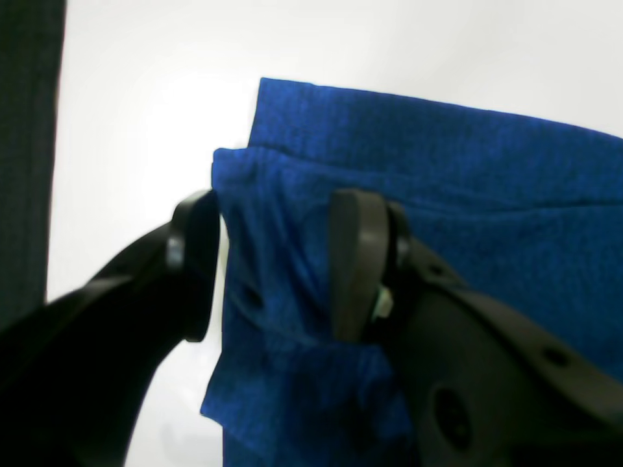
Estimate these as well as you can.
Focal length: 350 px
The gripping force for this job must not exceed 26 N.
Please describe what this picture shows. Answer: A dark, blurred two-fingered gripper is positioned over a folded piece of blue fabric on a white surface, with a dark strip along the left edge.
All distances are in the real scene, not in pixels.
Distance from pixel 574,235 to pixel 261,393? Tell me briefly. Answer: That's roughly 5.2 inches.
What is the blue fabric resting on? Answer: A white surface
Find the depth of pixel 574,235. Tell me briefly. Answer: 5.5 inches or so.
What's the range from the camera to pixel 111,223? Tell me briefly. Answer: Somewhere near 5.9 inches.
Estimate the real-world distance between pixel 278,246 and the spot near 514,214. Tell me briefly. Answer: Estimated: 3.6 inches.
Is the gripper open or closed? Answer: Partly open
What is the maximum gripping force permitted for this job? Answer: The maximum permitted gripping force is 26 N.
